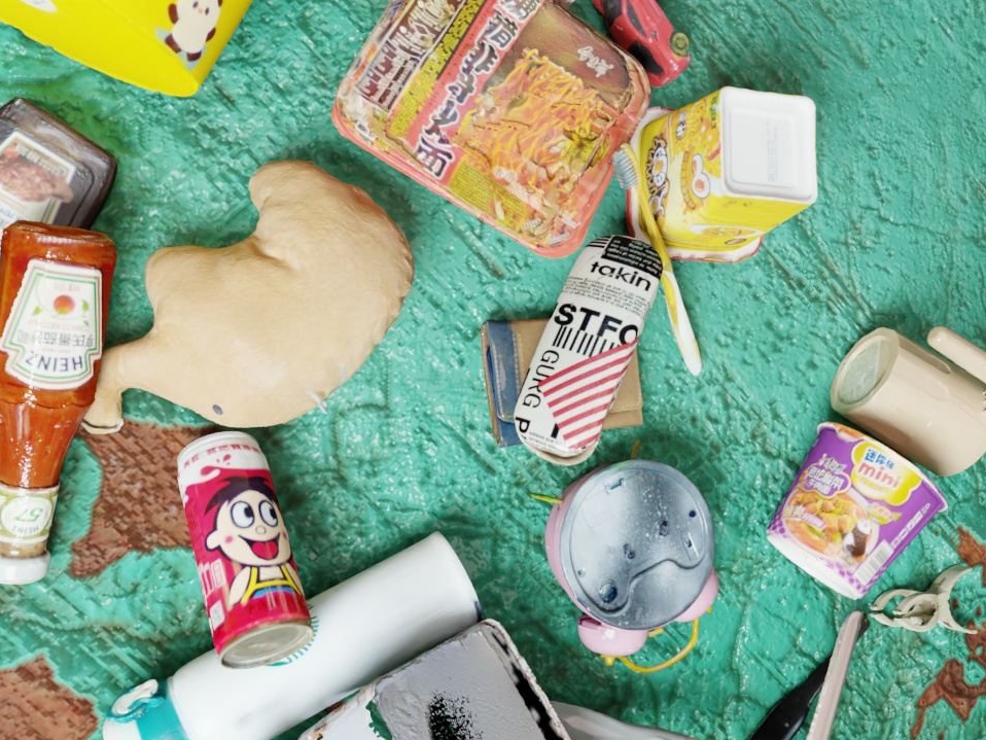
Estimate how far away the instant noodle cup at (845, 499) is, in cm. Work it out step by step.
Endpoints: (819, 425), (946, 508)
Physical span: about 11.5 cm
Span in the image = sqrt((946 - 819)^2 + (508 - 425)^2) = 152 px
Focal length: about 940 px
Depth = focal length * physical span / span in the image = 940 * 11.5 / 152 = 71.1 cm
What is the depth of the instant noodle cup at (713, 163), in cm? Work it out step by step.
Endpoints: (630, 143), (815, 143)
Physical span: about 13.4 cm
Span in the image = 815 - 630 = 185 px
Depth = focal length * physical span / span in the image = 940 * 13.4 / 185 = 68.1 cm
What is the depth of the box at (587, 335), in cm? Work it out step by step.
Endpoints: (635, 238), (544, 459)
Physical span: about 16.5 cm
Span in the image = sqrt((635 - 544)^2 + (459 - 238)^2) = 239 px
Depth = focal length * physical span / span in the image = 940 * 16.5 / 239 = 64.9 cm
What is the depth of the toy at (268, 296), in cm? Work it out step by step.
Endpoints: (90, 432), (342, 181)
Physical span: about 22.2 cm
Span in the image = sqrt((342 - 90)^2 + (432 - 181)^2) = 356 px
Depth = focal length * physical span / span in the image = 940 * 22.2 / 356 = 58.6 cm
